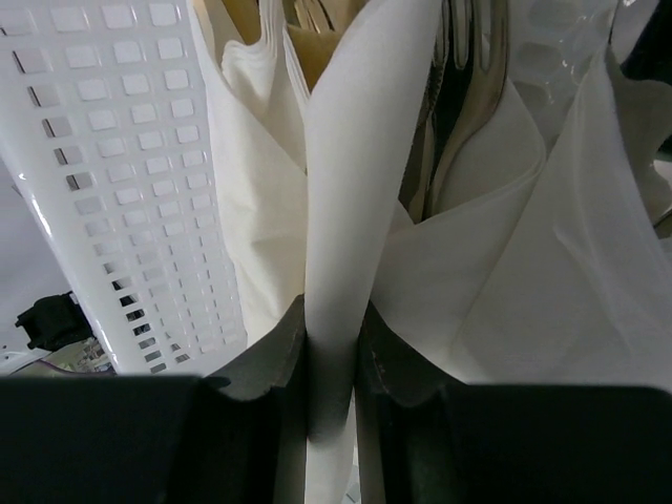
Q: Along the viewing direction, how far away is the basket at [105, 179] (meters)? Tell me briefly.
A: Close to 0.141m.
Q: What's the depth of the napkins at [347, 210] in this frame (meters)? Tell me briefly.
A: 0.085m, roughly.
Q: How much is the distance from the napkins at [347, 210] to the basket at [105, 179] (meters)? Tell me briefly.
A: Best guess: 0.101m.
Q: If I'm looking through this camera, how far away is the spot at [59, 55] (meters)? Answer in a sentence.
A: I'd estimate 0.121m.
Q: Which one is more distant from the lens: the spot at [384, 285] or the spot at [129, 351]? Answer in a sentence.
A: It's the spot at [129, 351].
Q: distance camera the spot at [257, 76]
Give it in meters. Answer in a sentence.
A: Its depth is about 0.114m.
